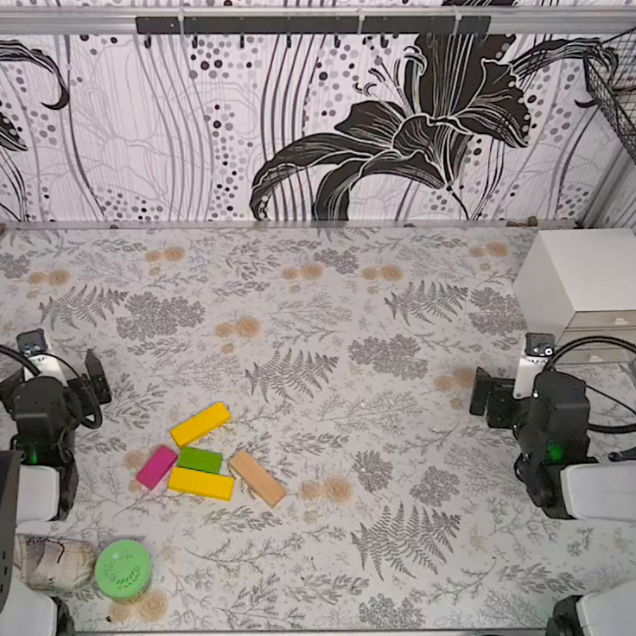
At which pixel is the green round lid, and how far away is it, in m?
(123, 569), 0.791 m
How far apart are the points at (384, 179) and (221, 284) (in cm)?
37.0
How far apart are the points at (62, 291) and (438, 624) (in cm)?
78.9
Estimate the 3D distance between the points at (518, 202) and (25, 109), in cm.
93.3
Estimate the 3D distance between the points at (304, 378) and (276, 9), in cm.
57.1
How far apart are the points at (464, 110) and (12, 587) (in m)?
0.970
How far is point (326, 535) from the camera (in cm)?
86.0
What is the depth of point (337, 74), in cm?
103.6
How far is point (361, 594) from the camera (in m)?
0.813
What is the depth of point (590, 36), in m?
0.983
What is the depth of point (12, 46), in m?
0.982
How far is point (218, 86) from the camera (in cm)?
105.1
